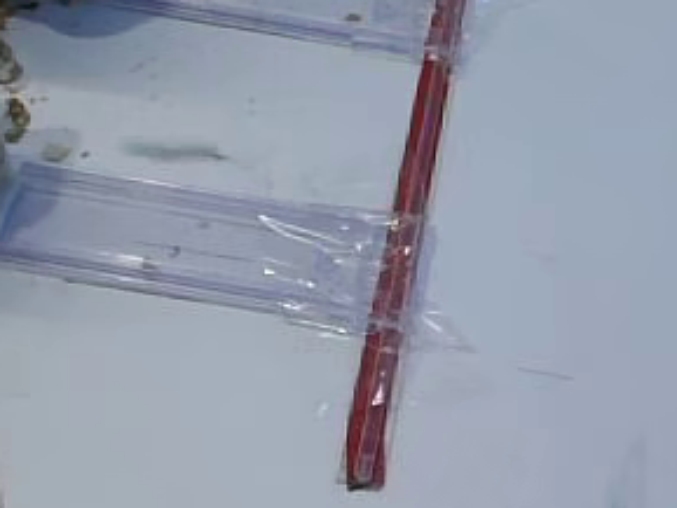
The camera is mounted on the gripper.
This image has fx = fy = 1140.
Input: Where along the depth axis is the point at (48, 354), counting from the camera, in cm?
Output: 31.0 cm or so.
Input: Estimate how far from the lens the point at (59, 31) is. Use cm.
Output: The point at (59, 31) sits about 37.5 cm away.
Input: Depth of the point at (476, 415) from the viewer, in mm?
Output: About 303 mm from the camera.
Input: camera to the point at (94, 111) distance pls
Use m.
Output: Looks like 0.357 m.
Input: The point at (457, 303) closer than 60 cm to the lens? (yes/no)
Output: Yes.
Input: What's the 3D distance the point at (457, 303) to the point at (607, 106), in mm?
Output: About 93 mm, straight-line.
